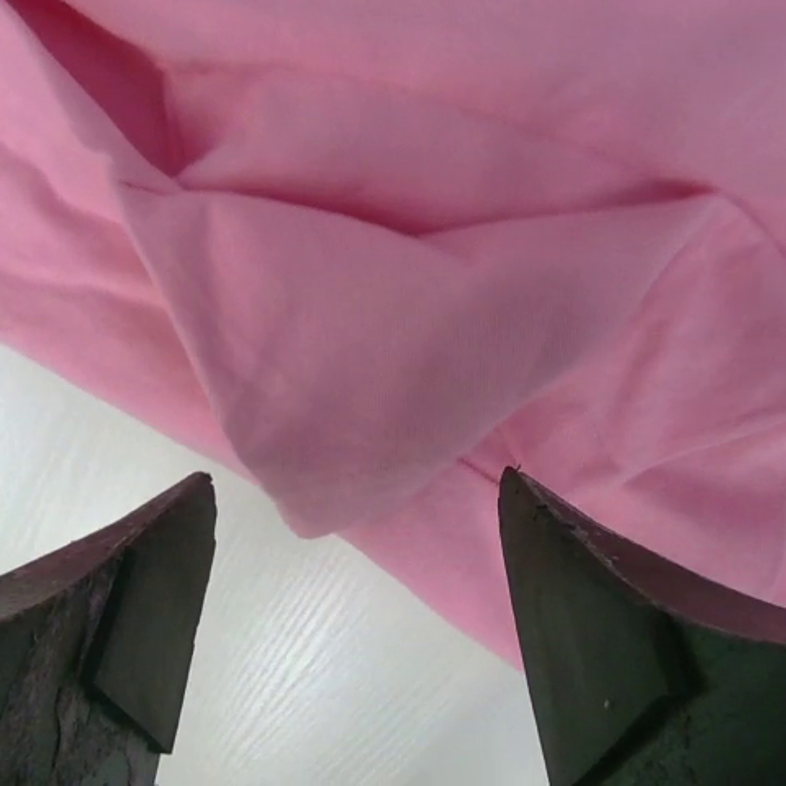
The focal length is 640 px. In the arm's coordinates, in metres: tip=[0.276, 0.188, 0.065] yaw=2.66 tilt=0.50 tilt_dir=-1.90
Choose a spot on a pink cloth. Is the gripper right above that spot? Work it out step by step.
Pink cloth: pixel (387, 249)
Where the gripper would land: (368, 436)
Gap right in the image: about 0.004 m
Gap up in the image: about 0.049 m
Image right, in the arm's axes = (cos(yaw), sin(yaw)) = (cos(2.66), sin(2.66)) = (-0.886, 0.463)
Image up, in the arm's axes = (-sin(yaw), cos(yaw)) = (-0.463, -0.886)
Move = gap right * image right + gap up * image up = 0.004 * (-0.886, 0.463) + 0.049 * (-0.463, -0.886) = (-0.026, -0.042) m
Goal = tip + move = (0.276, 0.188) + (-0.026, -0.042) = (0.250, 0.146) m
Length of the move = sqrt((-0.026)^2 + (-0.042)^2) = 0.049 m
Lined up (within 0.02 m)? 0.049 >= 0.02, so no
